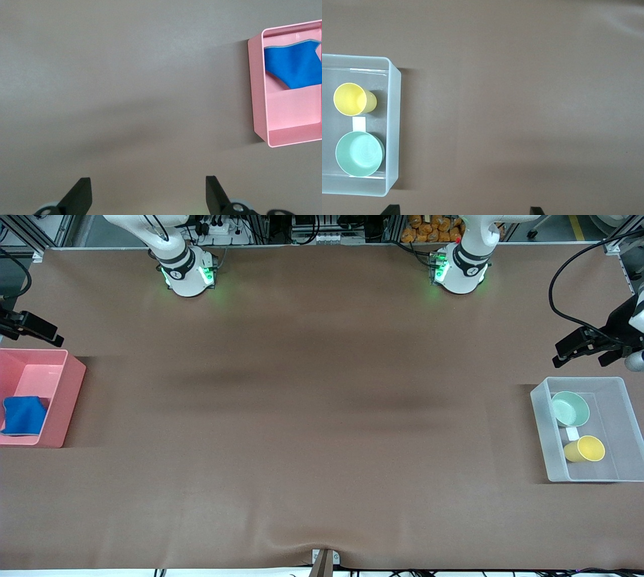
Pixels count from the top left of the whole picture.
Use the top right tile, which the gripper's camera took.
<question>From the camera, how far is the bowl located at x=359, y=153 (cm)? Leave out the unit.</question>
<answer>60.1</answer>
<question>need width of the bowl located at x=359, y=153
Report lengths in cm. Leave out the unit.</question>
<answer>11.7</answer>
